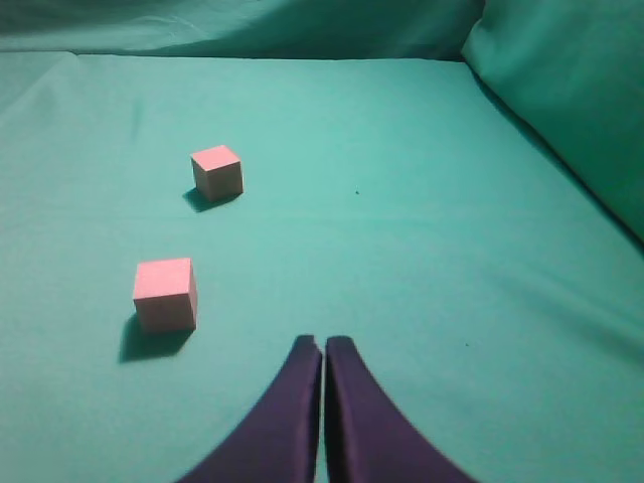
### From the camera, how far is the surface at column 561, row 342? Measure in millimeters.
290 millimeters

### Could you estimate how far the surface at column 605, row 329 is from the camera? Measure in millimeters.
298 millimeters

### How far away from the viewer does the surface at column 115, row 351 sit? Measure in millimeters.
276 millimeters

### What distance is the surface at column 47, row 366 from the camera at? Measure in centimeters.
26.7 centimeters

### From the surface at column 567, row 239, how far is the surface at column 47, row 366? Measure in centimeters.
34.8 centimeters

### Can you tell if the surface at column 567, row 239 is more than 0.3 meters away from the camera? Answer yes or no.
yes

